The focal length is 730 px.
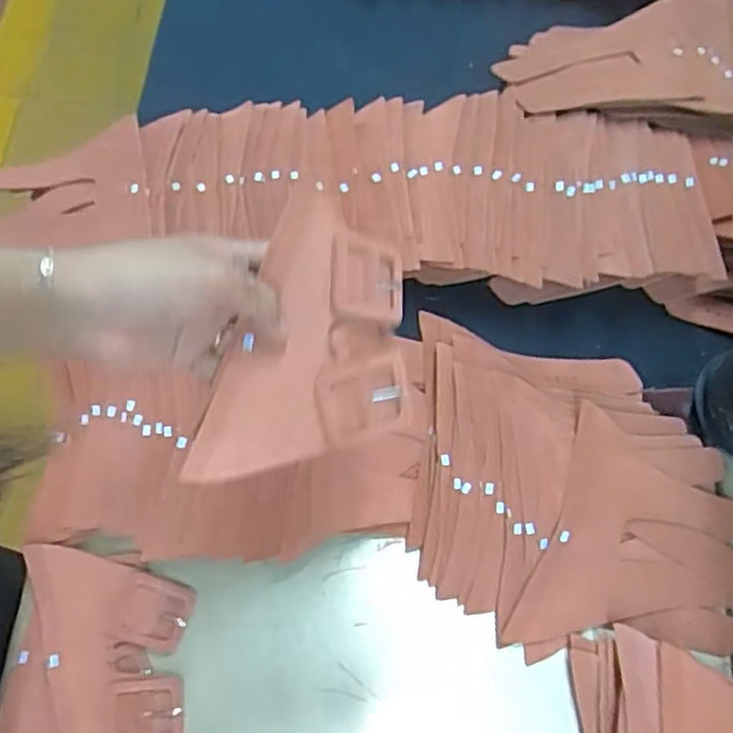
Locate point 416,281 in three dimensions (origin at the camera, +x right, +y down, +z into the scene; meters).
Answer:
(0.042, -0.070, 0.604)

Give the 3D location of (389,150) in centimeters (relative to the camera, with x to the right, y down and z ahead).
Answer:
(1.9, -17.9, 60.4)

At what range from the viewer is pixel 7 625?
53.2 centimetres

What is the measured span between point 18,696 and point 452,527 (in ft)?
1.084

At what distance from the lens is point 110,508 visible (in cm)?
54.1

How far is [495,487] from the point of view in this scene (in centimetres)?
53.2

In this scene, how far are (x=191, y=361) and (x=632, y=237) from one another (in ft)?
1.167

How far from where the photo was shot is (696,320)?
0.595 m

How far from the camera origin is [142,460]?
1.774ft

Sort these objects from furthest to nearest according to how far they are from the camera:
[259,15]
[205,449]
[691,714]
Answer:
[259,15] → [691,714] → [205,449]

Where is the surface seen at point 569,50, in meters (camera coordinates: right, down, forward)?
(0.182, -0.284, 0.654)

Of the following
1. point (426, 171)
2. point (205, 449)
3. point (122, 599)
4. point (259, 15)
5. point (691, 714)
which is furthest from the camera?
point (259, 15)

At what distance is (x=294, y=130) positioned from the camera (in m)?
0.621

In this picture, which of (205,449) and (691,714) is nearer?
(205,449)

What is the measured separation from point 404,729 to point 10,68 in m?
1.739

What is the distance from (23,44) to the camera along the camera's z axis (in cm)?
170.8

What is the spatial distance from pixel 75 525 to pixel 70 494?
2.3 centimetres

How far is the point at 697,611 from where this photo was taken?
53.9 cm

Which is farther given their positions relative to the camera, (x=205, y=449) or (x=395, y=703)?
(x=395, y=703)

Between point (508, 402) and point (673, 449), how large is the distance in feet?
0.442

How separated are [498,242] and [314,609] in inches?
12.26

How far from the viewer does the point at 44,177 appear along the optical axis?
0.615m

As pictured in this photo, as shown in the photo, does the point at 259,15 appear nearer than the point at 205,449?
No
